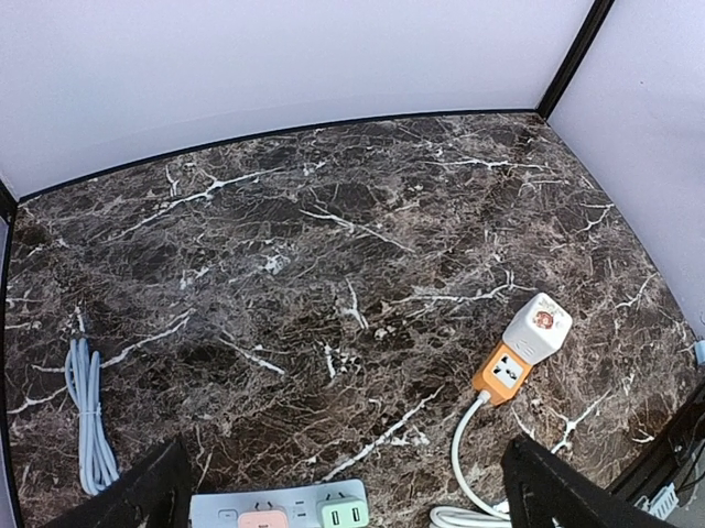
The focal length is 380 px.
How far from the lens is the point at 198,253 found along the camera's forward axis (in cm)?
46.9

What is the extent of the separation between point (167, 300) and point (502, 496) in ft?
1.528

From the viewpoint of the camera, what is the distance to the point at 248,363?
407 millimetres

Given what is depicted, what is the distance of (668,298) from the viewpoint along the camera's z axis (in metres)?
0.551

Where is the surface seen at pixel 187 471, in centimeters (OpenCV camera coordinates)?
(-4.4, 5.9, 9.1)

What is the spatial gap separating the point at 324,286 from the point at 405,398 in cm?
16.9

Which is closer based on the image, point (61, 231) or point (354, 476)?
point (354, 476)

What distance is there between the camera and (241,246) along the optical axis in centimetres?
48.3

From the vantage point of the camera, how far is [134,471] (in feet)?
0.228

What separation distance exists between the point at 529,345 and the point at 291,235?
0.331m

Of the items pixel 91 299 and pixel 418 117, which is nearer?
pixel 91 299

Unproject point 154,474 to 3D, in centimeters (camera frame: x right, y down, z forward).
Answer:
(-4.4, 4.9, 7.1)

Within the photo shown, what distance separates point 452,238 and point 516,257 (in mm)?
108

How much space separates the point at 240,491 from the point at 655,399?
62.1 centimetres

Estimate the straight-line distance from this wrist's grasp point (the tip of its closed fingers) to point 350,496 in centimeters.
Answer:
28.6

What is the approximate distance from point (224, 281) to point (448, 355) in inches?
11.51

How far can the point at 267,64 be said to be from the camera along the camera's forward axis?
516mm

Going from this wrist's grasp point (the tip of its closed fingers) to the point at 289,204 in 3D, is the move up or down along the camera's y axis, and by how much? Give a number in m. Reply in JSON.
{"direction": "up", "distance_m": 0.141}

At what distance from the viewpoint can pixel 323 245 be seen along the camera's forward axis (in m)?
0.502

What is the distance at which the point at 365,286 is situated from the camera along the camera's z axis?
0.478 metres

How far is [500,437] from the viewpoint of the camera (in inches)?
15.57

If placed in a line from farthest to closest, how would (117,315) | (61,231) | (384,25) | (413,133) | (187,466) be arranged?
(413,133) > (384,25) > (61,231) > (117,315) > (187,466)

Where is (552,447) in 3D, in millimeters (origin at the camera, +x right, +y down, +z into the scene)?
(266, 232, 392)

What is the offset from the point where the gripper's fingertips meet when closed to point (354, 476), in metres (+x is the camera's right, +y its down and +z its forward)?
(0.009, 0.169, 0.264)

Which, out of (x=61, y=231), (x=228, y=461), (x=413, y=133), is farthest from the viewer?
(x=413, y=133)

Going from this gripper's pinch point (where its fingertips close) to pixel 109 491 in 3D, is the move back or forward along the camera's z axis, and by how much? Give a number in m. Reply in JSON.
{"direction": "back", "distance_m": 0.032}

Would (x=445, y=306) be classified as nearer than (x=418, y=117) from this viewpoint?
Yes
